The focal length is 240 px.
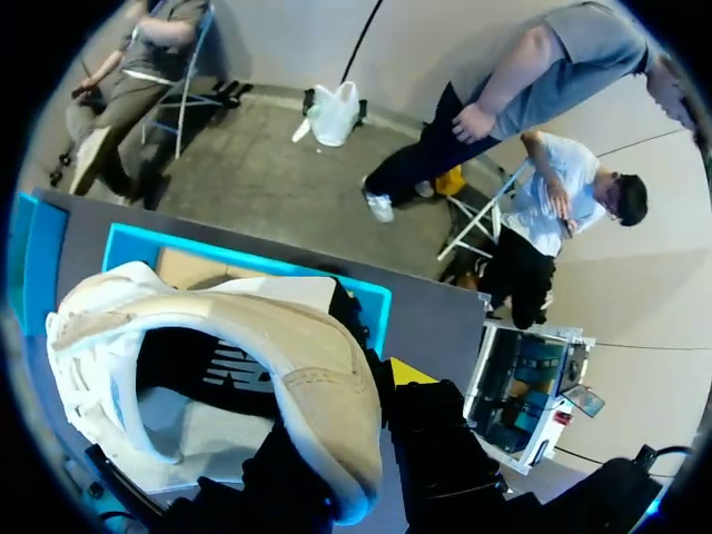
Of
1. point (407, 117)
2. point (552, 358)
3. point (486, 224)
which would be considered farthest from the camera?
point (486, 224)

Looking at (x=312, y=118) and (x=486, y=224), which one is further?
(x=486, y=224)

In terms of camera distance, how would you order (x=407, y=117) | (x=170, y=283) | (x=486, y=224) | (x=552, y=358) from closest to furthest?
(x=170, y=283), (x=552, y=358), (x=407, y=117), (x=486, y=224)

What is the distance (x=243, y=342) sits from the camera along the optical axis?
0.066m

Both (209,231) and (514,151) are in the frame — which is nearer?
(209,231)

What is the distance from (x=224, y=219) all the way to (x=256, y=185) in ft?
0.797

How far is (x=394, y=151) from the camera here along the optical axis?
1.341 m

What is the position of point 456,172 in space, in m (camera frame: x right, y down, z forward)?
(0.526, -0.626, 1.296)

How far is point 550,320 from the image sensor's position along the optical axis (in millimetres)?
1537

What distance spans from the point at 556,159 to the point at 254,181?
1.479 m

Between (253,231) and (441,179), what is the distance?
115.5cm

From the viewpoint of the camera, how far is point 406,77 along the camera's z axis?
2.997 feet

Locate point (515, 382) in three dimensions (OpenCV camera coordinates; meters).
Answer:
(0.835, 0.630, 1.071)

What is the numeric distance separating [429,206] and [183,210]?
1444 mm

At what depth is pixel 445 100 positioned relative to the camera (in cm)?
55.3

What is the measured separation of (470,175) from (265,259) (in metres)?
1.776

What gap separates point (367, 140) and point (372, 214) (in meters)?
0.497

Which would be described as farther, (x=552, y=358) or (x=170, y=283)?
(x=552, y=358)

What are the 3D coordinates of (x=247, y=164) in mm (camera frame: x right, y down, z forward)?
(-667, -588, 1030)

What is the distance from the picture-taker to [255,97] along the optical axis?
3.408 ft

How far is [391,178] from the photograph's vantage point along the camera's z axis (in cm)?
97.3

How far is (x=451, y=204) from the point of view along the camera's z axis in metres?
1.466

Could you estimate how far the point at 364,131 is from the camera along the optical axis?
128.2cm
